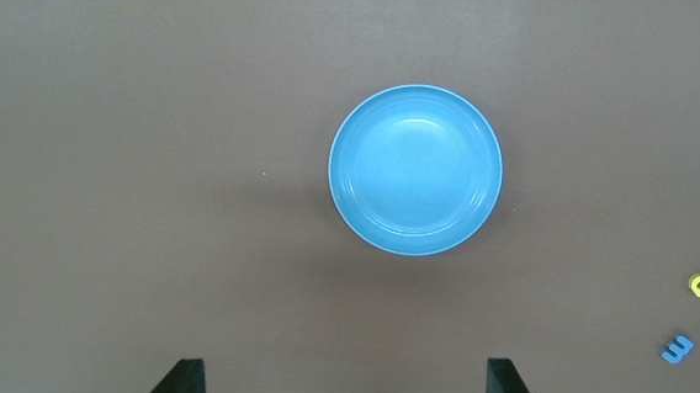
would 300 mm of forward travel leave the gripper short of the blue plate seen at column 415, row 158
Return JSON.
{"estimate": true}
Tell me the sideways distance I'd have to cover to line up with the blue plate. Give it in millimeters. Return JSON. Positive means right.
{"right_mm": 55}
